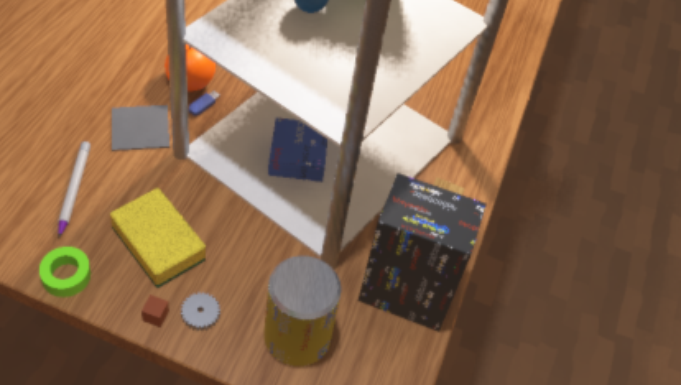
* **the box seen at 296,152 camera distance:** 106 centimetres.
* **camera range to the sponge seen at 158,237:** 97 centimetres.
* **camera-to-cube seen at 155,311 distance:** 92 centimetres.
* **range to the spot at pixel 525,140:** 209 centimetres.
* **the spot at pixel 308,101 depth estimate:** 88 centimetres.
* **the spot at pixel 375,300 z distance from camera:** 97 centimetres.
